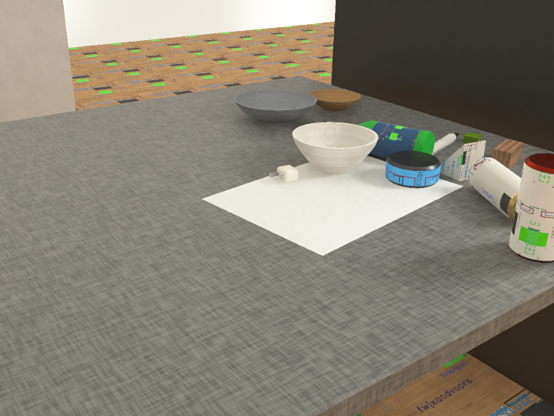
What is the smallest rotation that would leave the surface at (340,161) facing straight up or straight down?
about 54 degrees
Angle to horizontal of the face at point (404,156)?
about 0 degrees
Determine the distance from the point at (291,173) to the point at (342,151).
about 3 inches
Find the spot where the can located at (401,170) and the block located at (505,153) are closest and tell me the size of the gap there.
about 5 inches
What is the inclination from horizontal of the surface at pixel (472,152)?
about 90 degrees
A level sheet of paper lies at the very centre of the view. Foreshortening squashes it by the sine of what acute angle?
about 24 degrees
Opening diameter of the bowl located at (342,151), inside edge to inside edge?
about 5 inches
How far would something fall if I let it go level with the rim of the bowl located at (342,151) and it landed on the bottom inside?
about 2 inches
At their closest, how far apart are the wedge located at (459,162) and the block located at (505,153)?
about 2 inches
